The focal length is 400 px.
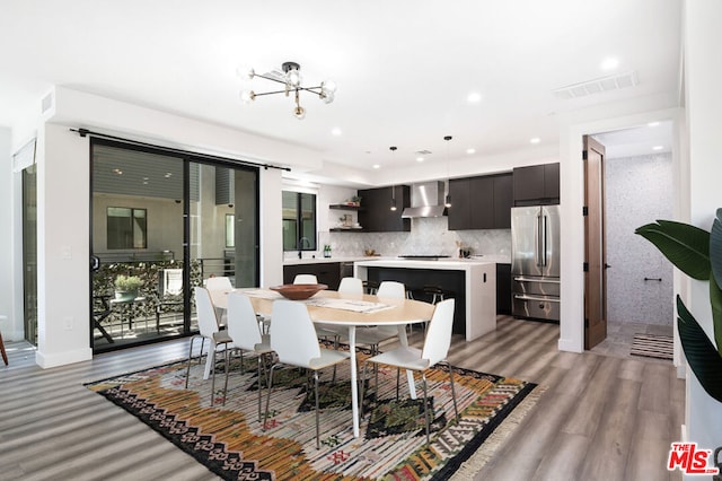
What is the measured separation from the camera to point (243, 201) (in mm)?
5977

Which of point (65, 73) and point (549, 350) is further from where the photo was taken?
point (549, 350)

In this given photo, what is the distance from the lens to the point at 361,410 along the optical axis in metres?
2.81

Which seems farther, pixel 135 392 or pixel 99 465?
pixel 135 392

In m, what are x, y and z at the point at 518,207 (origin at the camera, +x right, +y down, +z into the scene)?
(2.52, -0.53, 6.39)

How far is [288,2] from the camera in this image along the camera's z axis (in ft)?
7.96

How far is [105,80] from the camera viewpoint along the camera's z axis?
3584 millimetres

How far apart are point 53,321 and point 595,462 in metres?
4.76

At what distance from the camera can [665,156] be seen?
5.77m

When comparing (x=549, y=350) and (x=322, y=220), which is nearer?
(x=549, y=350)

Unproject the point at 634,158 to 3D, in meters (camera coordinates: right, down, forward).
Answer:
(4.12, -1.23, 6.00)

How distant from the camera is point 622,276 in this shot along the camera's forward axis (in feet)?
20.0

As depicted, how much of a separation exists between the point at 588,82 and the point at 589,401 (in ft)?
8.99

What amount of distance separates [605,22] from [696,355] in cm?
215

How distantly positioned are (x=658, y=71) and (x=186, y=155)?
203 inches

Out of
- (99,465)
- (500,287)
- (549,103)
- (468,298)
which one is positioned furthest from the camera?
(500,287)

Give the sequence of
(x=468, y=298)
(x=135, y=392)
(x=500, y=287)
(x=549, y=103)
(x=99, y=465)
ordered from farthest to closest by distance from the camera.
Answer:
(x=500, y=287), (x=468, y=298), (x=549, y=103), (x=135, y=392), (x=99, y=465)

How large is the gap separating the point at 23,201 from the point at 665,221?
259 inches

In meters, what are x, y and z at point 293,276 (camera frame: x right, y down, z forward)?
(-1.10, 0.58, 6.55)

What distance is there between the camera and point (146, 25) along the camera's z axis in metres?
2.66

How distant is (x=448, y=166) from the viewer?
731 cm

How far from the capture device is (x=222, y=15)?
2543 mm

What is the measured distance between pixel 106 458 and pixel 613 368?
414 cm
